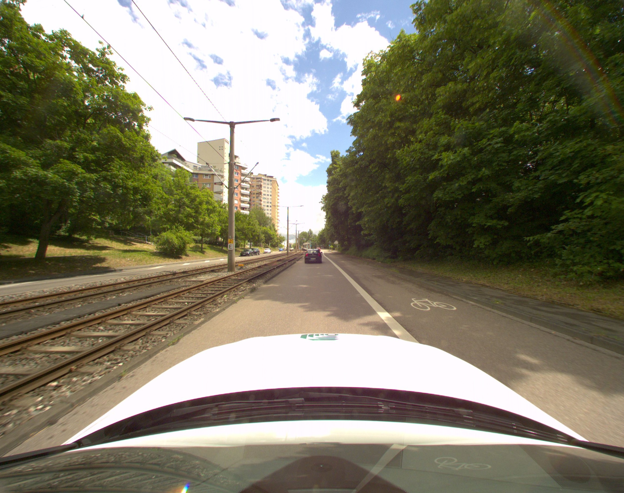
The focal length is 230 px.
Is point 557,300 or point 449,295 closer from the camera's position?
point 557,300

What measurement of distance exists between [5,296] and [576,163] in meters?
16.5

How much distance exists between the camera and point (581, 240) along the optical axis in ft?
23.3

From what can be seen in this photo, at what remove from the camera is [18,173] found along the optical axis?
35.7ft

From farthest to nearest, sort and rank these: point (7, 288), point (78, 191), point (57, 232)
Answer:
point (57, 232) → point (78, 191) → point (7, 288)

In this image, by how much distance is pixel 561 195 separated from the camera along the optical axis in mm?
7610

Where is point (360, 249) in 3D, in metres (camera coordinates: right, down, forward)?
(6.51, 0.70, 34.26)

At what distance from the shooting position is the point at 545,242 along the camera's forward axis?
25.0 feet

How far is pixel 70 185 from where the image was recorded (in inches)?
462

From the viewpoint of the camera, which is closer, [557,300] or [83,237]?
[557,300]

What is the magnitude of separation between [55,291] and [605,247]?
1653 cm

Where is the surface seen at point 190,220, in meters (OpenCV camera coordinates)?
(-15.94, -3.07, 29.58)

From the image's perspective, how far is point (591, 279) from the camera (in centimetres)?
616

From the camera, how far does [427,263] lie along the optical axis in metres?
14.8

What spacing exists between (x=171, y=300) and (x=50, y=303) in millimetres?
2704

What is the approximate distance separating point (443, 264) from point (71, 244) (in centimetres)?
3525

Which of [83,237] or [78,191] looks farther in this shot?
[83,237]

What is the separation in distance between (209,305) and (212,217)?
1302 inches

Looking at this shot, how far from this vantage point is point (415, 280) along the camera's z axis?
1016 centimetres

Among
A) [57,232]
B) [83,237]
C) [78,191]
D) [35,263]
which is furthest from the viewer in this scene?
[57,232]

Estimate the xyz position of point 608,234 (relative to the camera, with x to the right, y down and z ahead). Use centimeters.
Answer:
(779, -27, 622)

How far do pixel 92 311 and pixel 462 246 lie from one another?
16848mm

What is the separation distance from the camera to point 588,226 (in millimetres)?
6518
